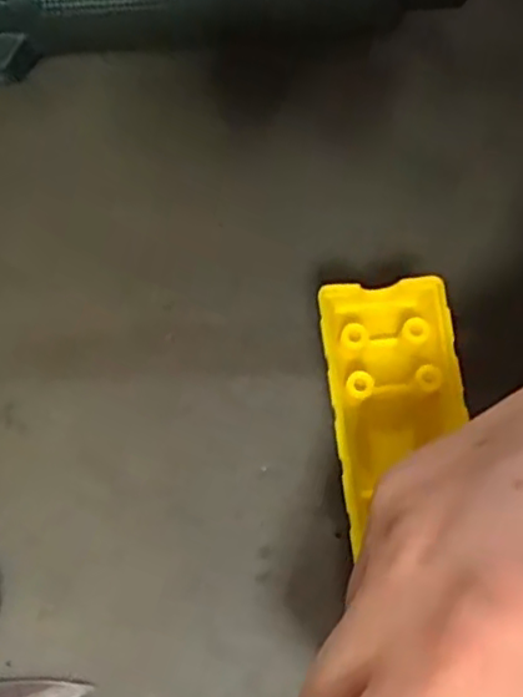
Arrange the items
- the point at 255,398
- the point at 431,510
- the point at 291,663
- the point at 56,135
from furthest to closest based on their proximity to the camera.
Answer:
the point at 56,135 > the point at 255,398 > the point at 291,663 > the point at 431,510

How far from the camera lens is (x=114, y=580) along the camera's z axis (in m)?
0.193

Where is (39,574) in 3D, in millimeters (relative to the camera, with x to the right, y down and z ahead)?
(-58, 59, 193)

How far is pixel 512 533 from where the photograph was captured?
11.6 centimetres

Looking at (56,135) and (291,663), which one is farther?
(56,135)

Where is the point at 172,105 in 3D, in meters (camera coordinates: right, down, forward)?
(-0.030, -0.080, 0.256)

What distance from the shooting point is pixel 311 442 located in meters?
0.211

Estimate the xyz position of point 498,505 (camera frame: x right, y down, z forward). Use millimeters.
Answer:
(38, 26, 121)

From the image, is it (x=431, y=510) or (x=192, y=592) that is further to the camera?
(x=192, y=592)

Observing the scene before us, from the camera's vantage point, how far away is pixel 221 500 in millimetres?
203

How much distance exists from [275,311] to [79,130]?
0.089m

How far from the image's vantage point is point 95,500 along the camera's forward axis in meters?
0.200

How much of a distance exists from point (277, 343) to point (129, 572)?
7.8cm

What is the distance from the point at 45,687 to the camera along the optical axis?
18.3 cm

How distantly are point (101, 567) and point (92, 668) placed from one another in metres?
0.025

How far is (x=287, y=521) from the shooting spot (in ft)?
0.664

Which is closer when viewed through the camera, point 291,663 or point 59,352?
point 291,663

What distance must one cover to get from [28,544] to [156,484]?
0.122ft

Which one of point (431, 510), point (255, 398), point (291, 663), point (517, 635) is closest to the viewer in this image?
point (517, 635)

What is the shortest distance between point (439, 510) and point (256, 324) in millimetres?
111

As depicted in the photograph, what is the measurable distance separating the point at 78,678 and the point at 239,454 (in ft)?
0.234

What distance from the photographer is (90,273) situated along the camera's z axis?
233mm

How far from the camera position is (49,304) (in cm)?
22.6
